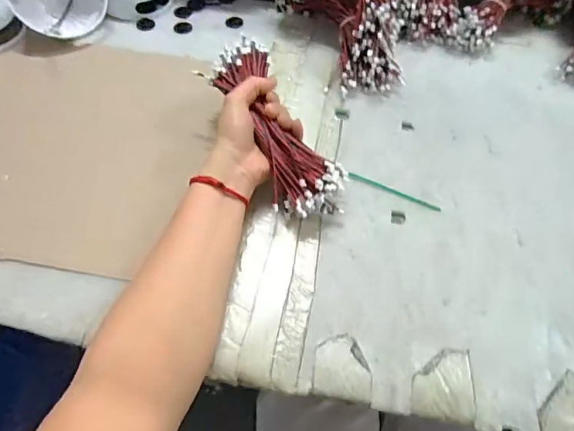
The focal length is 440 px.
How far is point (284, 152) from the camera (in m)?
0.45
